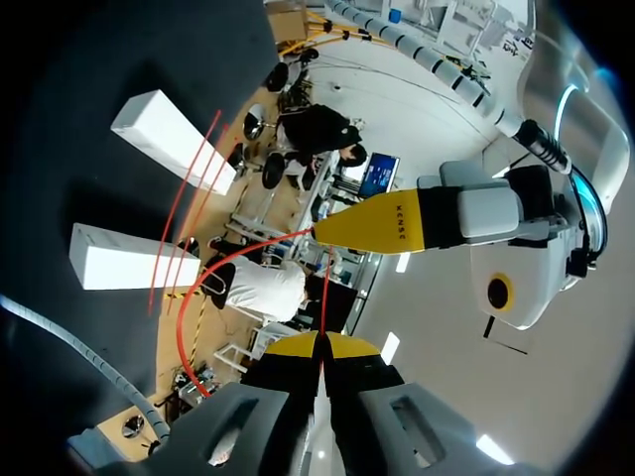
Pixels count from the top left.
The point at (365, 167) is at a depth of 2.43 m.
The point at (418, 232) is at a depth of 0.08 m.
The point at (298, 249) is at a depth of 1.92 m.
